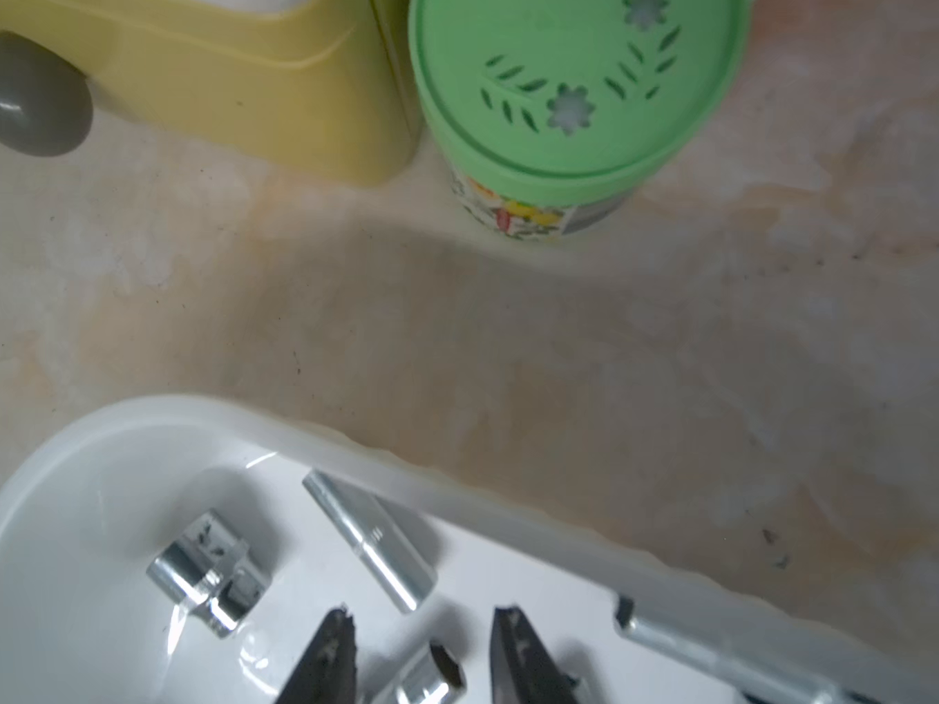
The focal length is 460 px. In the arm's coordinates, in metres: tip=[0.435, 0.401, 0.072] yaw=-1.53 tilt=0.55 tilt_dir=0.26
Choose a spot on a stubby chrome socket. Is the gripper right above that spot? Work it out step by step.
Stubby chrome socket: at (206, 574)
Spot straight below the gripper: (429, 563)
Gap right in the image ≈ -0.066 m
Gap up in the image ≈ -0.003 m
Image right, in the arm's axes = (cos(yaw), sin(yaw)) = (cos(-1.53), sin(-1.53)) = (0.041, -0.999)
Image up, in the arm's axes = (-sin(yaw), cos(yaw)) = (0.999, 0.041)
Move = gap right × image right + gap up × image up = -0.066 × (0.041, -0.999) + (-0.003) × (0.999, 0.041) = (-0.006, 0.066) m
New position = tip + move = (0.435, 0.401) + (-0.006, 0.066) = (0.429, 0.467) m
Length of the move = √((-0.006)² + 0.066²) = 0.066 m
Lined up (within 0.02 m)? 0.066 ≥ 0.02, so no
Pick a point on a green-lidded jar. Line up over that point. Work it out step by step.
Green-lidded jar: at (571, 64)
Spot straight below the gripper: (429, 563)
Gap right in the image ≈ 0.032 m
Gap up in the image ≈ 0.108 m
Image right, in the arm's axes = (cos(yaw), sin(yaw)) = (cos(-1.53), sin(-1.53)) = (0.041, -0.999)
Image up, in the arm's axes = (-sin(yaw), cos(yaw)) = (0.999, 0.041)
Move = gap right × image right + gap up × image up = 0.032 × (0.041, -0.999) + 0.108 × (0.999, 0.041) = (0.109, -0.028) m
New position = tip + move = (0.435, 0.401) + (0.109, -0.028) = (0.544, 0.373) m
Length of the move = √(0.109² + (-0.028)²) = 0.113 m
Lined up already (within 0.02 m)? 0.113 ≥ 0.02, so no
